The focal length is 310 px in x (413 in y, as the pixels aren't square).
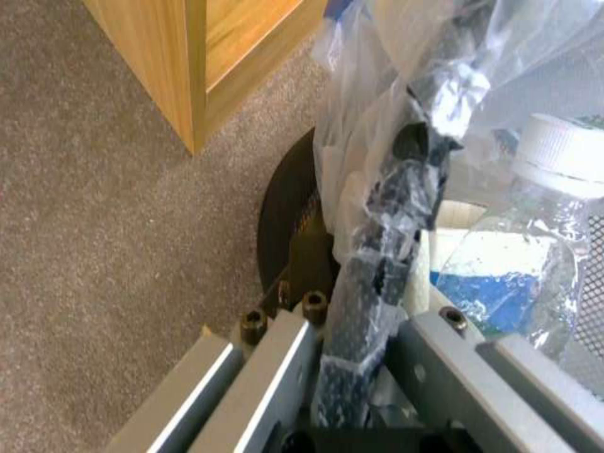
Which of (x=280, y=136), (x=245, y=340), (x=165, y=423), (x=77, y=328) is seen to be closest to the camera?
(x=165, y=423)

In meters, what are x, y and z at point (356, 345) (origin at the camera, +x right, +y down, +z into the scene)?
(0.013, 0.020, 0.070)

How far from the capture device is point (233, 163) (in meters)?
0.35

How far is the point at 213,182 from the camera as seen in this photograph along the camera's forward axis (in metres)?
0.34

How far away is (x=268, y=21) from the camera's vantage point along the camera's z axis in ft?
0.93

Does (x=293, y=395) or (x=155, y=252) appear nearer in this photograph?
(x=293, y=395)

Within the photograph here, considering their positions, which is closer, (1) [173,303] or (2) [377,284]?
(2) [377,284]

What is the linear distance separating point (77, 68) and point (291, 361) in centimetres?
36.9

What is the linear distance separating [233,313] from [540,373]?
29.9 centimetres

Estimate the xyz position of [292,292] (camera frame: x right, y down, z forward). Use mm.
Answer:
(-2, 16, 98)

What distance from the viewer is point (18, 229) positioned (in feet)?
0.94

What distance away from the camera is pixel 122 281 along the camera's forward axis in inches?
11.98

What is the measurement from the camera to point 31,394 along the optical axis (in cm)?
27.2

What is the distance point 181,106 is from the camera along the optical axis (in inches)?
10.75

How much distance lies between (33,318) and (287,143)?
0.29m

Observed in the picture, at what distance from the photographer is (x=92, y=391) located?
0.28 m

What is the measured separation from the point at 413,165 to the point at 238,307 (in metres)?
0.29

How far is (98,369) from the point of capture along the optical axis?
0.947 feet

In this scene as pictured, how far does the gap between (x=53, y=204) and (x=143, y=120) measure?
4.16 inches

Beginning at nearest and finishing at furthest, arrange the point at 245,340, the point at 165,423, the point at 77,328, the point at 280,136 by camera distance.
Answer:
the point at 165,423 < the point at 245,340 < the point at 77,328 < the point at 280,136

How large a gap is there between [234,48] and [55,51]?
200 mm

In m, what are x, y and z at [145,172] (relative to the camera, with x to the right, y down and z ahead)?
(-0.163, -0.043, 0.324)
